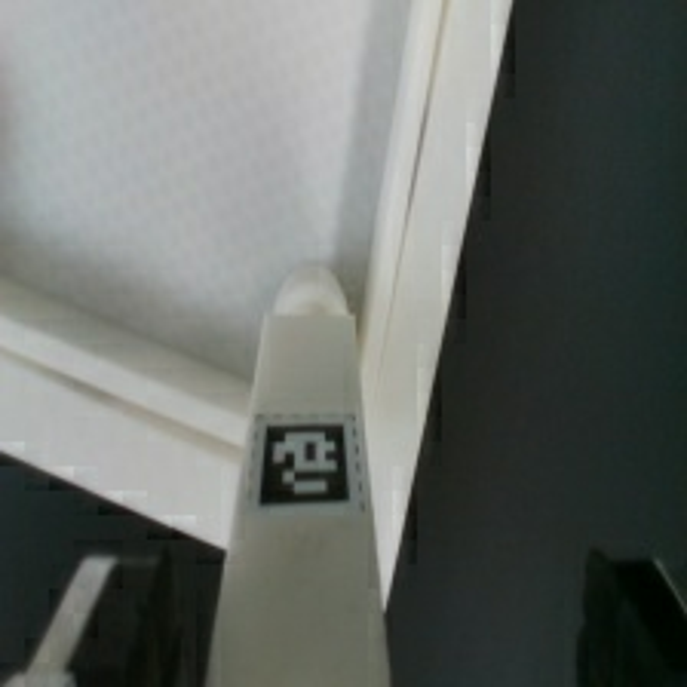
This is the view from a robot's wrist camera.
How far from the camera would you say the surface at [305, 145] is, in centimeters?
19.4 centimeters from the camera.
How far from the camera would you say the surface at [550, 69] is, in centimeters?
20.1 centimeters from the camera.
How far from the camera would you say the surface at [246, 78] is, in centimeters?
18.9 centimeters from the camera.
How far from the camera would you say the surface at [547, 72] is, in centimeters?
20.1 centimeters from the camera.
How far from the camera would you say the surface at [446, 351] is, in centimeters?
21.5 centimeters from the camera.
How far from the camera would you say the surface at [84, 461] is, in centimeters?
18.0 centimeters from the camera.
